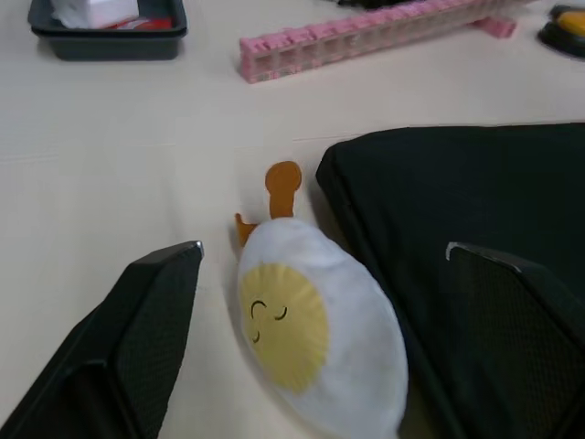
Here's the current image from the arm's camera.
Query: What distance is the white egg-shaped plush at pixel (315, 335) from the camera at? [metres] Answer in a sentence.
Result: The camera sees the white egg-shaped plush at pixel (315, 335) at a depth of 0.130 m.
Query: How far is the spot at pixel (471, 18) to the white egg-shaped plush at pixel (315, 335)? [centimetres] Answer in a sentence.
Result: Measured point to point, the spot at pixel (471, 18) and the white egg-shaped plush at pixel (315, 335) are 50.5 cm apart.
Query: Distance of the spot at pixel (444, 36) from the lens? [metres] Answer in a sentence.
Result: Along the camera's viewing axis, the spot at pixel (444, 36) is 0.459 m out.
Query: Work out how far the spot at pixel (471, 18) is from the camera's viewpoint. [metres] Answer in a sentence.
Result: The camera sees the spot at pixel (471, 18) at a depth of 0.465 m.
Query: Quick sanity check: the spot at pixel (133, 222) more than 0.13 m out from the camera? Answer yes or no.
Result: Yes
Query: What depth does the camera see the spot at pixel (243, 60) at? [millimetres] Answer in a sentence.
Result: Relative to the camera, the spot at pixel (243, 60) sits at a depth of 324 mm.
